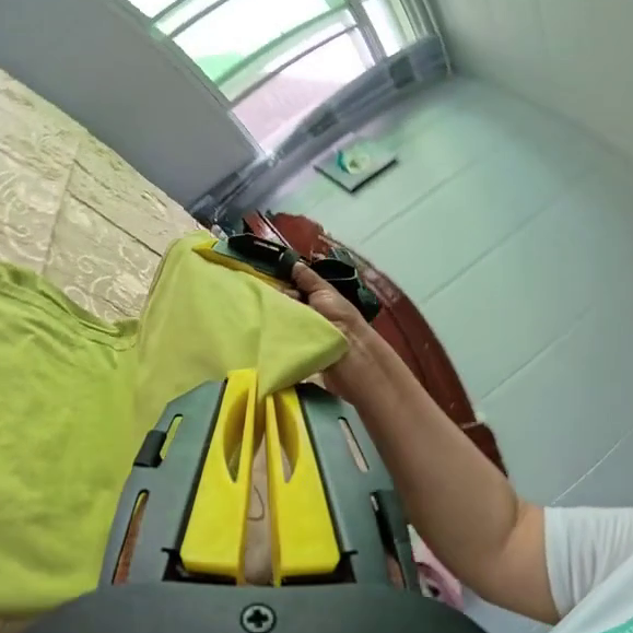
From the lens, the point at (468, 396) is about 142.5 cm away.
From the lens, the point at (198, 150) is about 237.9 cm away.
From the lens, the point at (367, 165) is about 256.7 cm away.
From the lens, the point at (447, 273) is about 190.0 cm away.
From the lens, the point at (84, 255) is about 57.2 cm away.
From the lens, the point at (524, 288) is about 167.2 cm away.
